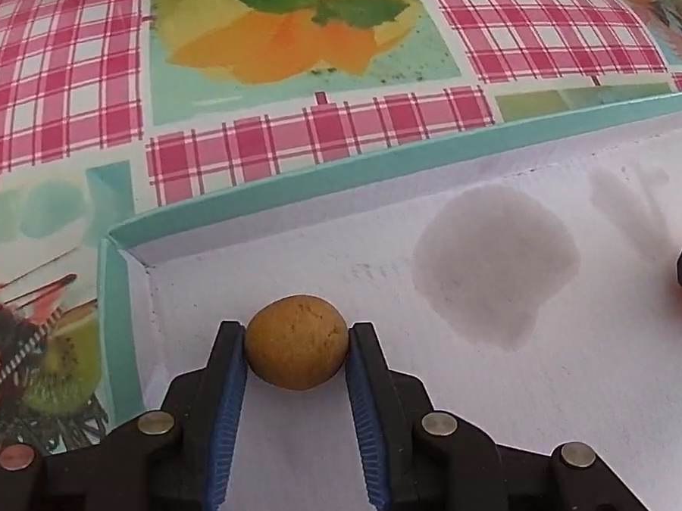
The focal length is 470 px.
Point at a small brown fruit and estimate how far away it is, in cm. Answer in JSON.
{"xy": [297, 341], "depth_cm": 10.5}
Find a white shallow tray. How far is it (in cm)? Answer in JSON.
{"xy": [508, 259], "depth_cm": 13.7}
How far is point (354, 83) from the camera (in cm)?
15.8
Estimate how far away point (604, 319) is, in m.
0.13
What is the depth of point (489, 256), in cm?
13.7
